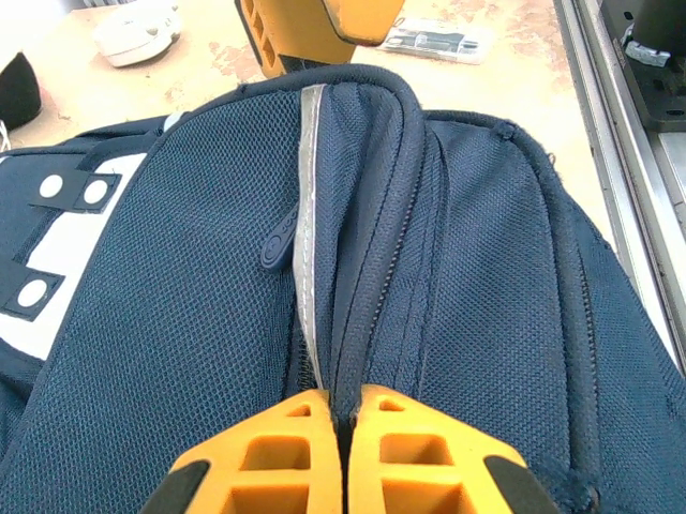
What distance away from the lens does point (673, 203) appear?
0.27m

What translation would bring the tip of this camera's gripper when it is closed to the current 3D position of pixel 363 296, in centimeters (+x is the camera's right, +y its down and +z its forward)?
(0.5, -2.5, -0.4)

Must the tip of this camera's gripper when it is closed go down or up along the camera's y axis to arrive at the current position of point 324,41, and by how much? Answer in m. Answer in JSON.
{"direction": "up", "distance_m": 0.118}

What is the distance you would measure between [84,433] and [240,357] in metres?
0.06

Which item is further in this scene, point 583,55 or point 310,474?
point 583,55

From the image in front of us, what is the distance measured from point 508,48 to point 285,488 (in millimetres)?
445

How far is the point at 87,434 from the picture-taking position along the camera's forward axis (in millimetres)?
129

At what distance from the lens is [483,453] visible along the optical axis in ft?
0.21

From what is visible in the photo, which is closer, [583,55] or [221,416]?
[221,416]

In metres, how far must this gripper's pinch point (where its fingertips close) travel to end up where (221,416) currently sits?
0.04

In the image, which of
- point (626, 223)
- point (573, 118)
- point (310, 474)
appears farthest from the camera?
point (573, 118)

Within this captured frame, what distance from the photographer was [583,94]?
0.35 m

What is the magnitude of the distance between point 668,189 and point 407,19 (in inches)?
11.52

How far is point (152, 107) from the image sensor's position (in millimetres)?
447

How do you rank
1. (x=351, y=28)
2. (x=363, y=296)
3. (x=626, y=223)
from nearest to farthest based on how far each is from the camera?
(x=363, y=296)
(x=351, y=28)
(x=626, y=223)

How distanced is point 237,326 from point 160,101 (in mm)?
413

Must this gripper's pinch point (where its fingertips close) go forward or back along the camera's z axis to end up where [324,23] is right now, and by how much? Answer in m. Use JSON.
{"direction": "forward", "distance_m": 0.070}

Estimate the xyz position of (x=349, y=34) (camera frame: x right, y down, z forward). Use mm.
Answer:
(3, -62, 117)

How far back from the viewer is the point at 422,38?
1.345ft

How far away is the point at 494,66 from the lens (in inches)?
15.14

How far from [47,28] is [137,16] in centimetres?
31.1

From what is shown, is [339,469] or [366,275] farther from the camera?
[366,275]

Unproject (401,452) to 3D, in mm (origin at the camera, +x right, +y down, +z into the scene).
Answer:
(11, 35, 72)

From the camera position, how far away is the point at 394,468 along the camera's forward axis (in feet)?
0.20

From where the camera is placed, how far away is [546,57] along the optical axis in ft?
1.25

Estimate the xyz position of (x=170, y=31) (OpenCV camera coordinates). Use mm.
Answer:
(-205, -272, 505)

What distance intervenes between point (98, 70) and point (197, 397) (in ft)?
1.82
